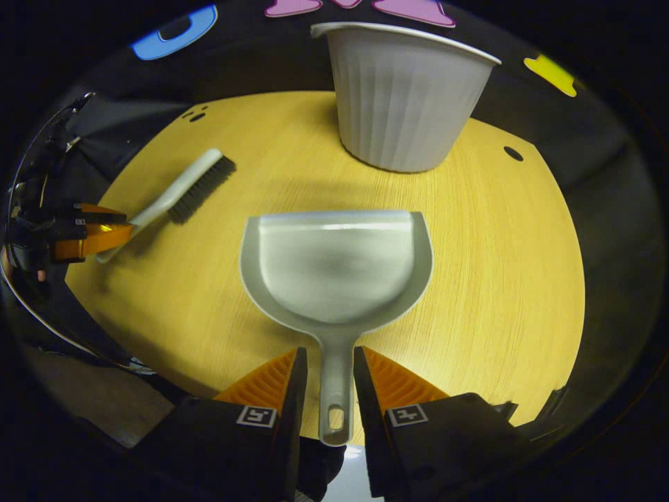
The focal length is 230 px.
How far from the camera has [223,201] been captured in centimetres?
27.7

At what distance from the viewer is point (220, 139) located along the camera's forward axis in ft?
1.139

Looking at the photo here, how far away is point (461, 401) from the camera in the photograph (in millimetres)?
63

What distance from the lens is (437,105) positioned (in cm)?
16.2

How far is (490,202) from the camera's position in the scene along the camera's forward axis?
25.9 centimetres

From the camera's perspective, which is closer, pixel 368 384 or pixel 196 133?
pixel 368 384

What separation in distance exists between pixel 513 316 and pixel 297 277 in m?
0.257

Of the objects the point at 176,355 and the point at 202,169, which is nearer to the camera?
the point at 176,355

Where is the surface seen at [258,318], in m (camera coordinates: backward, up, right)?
(-0.208, -0.078, -0.077)

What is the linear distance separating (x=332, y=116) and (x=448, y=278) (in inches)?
14.69

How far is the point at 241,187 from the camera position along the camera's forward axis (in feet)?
0.938

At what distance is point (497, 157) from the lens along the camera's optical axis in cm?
30.3

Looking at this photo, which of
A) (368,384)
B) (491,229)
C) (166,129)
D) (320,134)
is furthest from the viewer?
(166,129)

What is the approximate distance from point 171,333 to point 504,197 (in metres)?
0.509

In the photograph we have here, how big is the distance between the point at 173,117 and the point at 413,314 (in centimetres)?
88.7

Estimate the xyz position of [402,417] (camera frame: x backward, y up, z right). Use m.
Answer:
(-0.060, -0.073, 0.027)

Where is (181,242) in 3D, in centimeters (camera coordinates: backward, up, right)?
(-25.2, 1.4, -20.7)

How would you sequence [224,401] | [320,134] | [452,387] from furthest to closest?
[320,134] > [452,387] > [224,401]

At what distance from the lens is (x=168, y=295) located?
0.724 ft

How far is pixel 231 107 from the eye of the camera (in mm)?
424

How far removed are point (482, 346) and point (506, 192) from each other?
26.6 cm

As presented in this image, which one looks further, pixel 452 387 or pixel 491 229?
pixel 491 229

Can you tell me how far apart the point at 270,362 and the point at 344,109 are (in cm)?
30.5
